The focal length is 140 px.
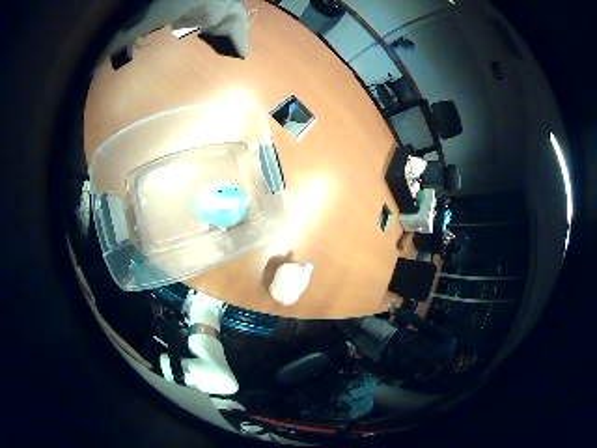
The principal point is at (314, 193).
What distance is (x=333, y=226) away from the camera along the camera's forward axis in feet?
1.885

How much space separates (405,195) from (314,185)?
656 mm

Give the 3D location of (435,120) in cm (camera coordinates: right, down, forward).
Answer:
(84.2, -50.3, 72.0)

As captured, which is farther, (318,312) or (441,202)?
(441,202)

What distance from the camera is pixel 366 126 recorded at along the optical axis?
78.5 cm

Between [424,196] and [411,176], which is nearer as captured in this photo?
[424,196]

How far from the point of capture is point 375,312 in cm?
75.1

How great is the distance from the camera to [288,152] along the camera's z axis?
0.481 metres

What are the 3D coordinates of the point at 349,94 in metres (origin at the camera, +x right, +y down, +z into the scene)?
(0.199, -0.584, 0.723)

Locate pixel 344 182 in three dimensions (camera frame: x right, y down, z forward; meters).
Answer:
(0.126, -0.043, 0.628)

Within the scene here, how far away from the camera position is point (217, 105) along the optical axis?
0.209 meters

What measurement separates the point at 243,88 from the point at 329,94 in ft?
1.385

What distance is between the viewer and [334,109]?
2.086 ft

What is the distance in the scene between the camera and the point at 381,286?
2.575 ft

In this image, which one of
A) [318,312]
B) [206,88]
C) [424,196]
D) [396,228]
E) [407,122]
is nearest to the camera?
[206,88]

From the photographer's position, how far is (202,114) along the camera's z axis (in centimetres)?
21.0

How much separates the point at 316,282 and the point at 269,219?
373mm

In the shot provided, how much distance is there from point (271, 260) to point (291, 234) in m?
0.112

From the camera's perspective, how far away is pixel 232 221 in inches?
10.13

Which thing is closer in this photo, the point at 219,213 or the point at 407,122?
the point at 219,213

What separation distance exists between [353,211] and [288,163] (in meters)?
0.380

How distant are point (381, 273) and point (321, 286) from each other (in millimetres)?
501

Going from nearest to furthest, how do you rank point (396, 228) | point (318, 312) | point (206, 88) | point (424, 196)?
point (206, 88) < point (318, 312) < point (424, 196) < point (396, 228)
